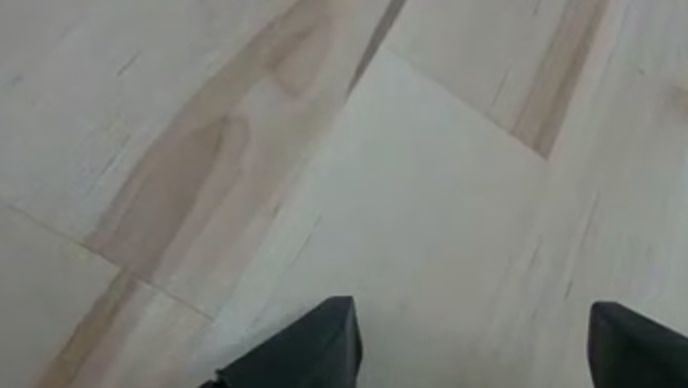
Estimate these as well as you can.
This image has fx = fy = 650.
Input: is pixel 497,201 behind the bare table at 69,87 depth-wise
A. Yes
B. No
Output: A
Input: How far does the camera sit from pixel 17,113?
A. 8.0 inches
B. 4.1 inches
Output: B
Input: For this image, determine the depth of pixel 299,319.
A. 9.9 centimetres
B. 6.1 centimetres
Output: A
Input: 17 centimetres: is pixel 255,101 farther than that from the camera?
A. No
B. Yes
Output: A
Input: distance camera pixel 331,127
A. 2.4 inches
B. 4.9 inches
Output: B
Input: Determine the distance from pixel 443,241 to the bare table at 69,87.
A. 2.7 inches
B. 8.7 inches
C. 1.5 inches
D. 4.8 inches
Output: A
